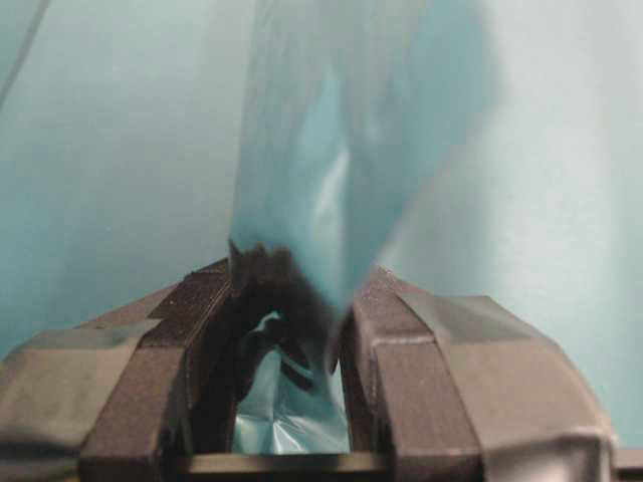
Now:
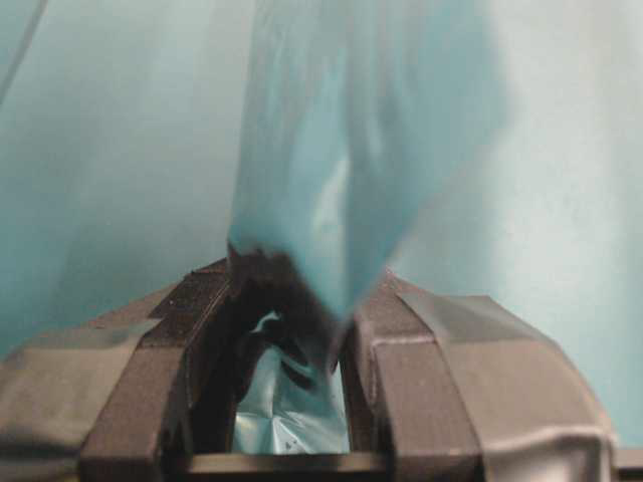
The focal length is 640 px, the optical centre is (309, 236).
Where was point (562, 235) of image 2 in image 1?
[559, 238]
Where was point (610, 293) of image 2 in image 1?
[607, 296]
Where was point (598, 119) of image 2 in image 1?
[594, 125]
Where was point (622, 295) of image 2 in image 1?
[619, 298]
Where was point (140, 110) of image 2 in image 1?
[140, 114]
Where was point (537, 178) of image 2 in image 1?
[534, 182]
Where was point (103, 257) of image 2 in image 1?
[104, 259]
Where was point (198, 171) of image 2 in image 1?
[198, 174]
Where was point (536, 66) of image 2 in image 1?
[532, 72]
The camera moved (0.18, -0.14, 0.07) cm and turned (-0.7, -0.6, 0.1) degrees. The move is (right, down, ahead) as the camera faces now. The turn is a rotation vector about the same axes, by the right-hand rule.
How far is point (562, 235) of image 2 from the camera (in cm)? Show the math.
Same point in image 1: (559, 238)
Lens distortion: small
Without the rotation = (559, 238) rotated by (0.7, 0.6, -0.1) degrees = (567, 230)
Parallax in x = 567 - 562 = 5 px, too small to triangulate
Estimated depth ≈ 18.3 cm
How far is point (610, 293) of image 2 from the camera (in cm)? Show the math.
Same point in image 1: (607, 296)
Lens distortion: small
Without the rotation = (607, 296) rotated by (0.7, 0.6, -0.1) degrees = (615, 288)
Parallax in x = 615 - 610 = 5 px, too small to triangulate
Estimated depth ≈ 17.6 cm
